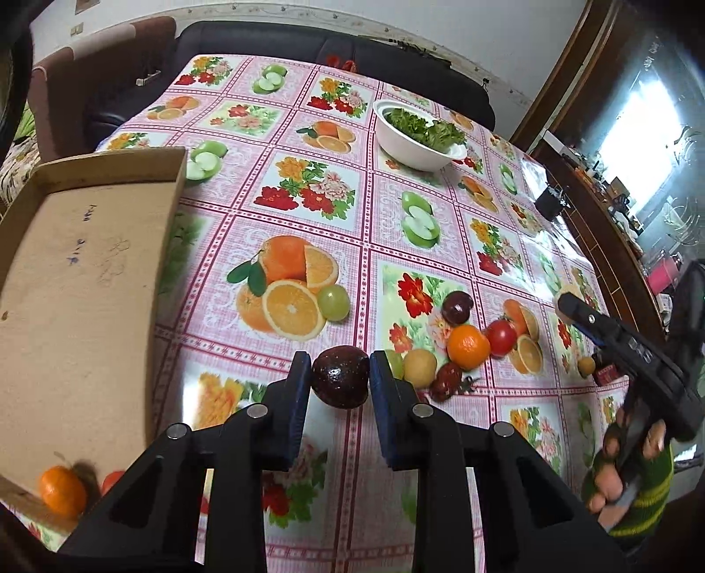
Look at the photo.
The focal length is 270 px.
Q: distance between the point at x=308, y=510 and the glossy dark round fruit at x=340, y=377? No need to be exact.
4 in
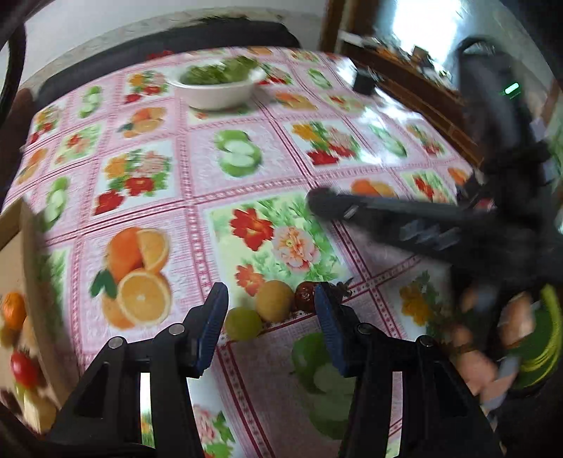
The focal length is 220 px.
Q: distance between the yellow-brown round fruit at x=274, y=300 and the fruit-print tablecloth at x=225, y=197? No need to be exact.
4 in
